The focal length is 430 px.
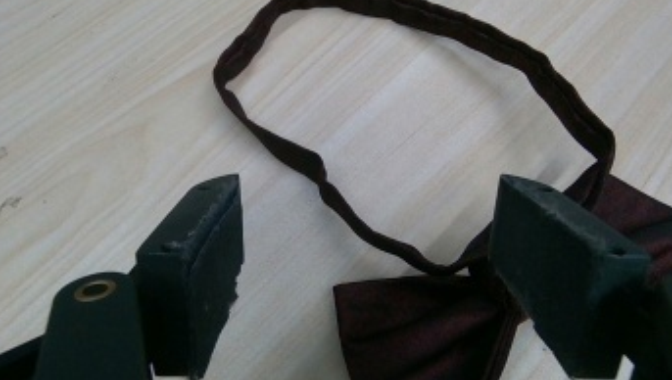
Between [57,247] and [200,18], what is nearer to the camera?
[57,247]

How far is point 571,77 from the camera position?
0.181 meters

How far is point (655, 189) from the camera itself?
159 mm

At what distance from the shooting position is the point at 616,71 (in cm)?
18.1

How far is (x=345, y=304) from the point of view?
14.3 centimetres

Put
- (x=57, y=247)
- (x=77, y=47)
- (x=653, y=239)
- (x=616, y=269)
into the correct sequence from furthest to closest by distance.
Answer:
(x=77, y=47), (x=57, y=247), (x=653, y=239), (x=616, y=269)

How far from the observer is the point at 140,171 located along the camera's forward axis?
17.2 centimetres

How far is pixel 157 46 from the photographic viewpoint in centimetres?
19.9

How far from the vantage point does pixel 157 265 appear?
0.223 feet

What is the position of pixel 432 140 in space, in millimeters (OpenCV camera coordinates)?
(39, -20, 172)

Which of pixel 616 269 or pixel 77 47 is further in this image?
pixel 77 47

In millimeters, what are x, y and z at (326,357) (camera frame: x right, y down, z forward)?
(-3, 55, 141)

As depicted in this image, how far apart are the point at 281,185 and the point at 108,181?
7.1 centimetres

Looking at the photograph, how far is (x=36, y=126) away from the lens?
0.602 ft

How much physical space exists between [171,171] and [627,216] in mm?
168

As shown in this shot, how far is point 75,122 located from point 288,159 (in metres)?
0.099

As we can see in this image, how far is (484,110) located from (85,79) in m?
0.180
